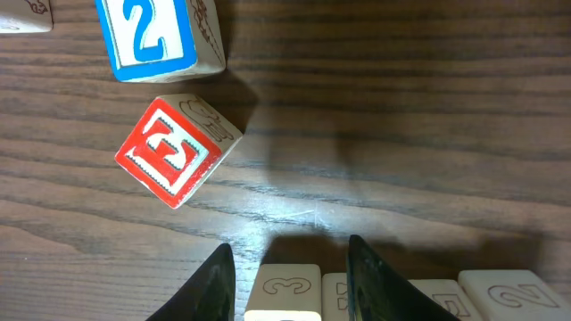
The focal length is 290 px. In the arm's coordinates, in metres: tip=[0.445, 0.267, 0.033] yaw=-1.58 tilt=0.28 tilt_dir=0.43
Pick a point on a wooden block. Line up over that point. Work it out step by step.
Wooden block: at (286, 291)
Going straight down, the gripper lands at: (293, 221)
Gap right in the picture ≈ -0.001 m
Gap up in the picture ≈ -0.024 m
Picture right, in the arm's axes = (cos(yaw), sin(yaw)) = (cos(-1.58), sin(-1.58)) = (-0.009, -1.000)
Picture up, in the arm's axes = (-sin(yaw), cos(yaw)) = (1.000, -0.009)
Move = gap right × picture right + gap up × picture up = -0.001 × (-0.009, -1.000) + (-0.024) × (1.000, -0.009) = (-0.024, 0.001) m
New position = tip + move = (0.445, 0.267) + (-0.024, 0.001) = (0.421, 0.268) m
Distance to move = √((-0.024)² + 0.001²) = 0.024 m
Lined up before moving (within 0.02 m)? 0.024 ≥ 0.02, so no
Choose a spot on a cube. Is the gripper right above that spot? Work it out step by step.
Cube: at (16, 18)
Going straight down, the gripper lands at: (293, 221)
Gap right in the picture ≈ -0.105 m
Gap up in the picture ≈ 0.084 m
Picture right, in the arm's axes = (cos(yaw), sin(yaw)) = (cos(-1.58), sin(-1.58)) = (-0.009, -1.000)
Picture up, in the arm's axes = (-sin(yaw), cos(yaw)) = (1.000, -0.009)
Move = gap right × picture right + gap up × picture up = -0.105 × (-0.009, -1.000) + 0.084 × (1.000, -0.009) = (0.085, 0.104) m
New position = tip + move = (0.445, 0.267) + (0.085, 0.104) = (0.530, 0.371) m
Distance to move = √(0.085² + 0.104²) = 0.134 m
Lined up (within 0.02 m)? 0.134 ≥ 0.02, so no
